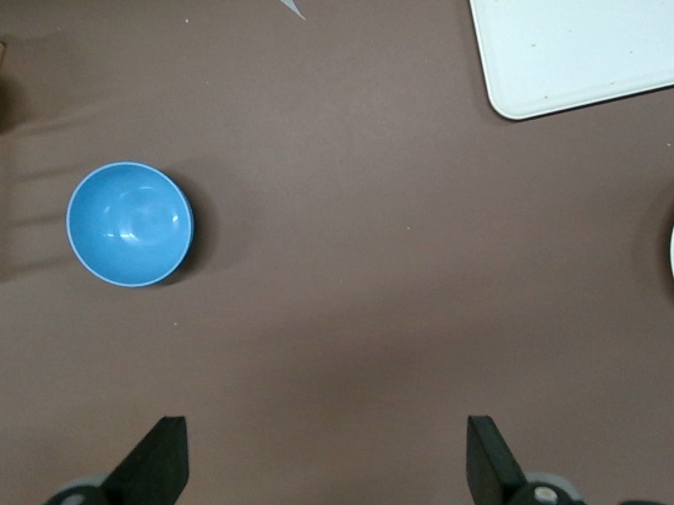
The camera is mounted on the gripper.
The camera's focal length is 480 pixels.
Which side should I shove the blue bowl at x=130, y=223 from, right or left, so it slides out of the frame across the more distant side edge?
left

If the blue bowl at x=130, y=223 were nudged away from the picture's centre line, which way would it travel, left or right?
left

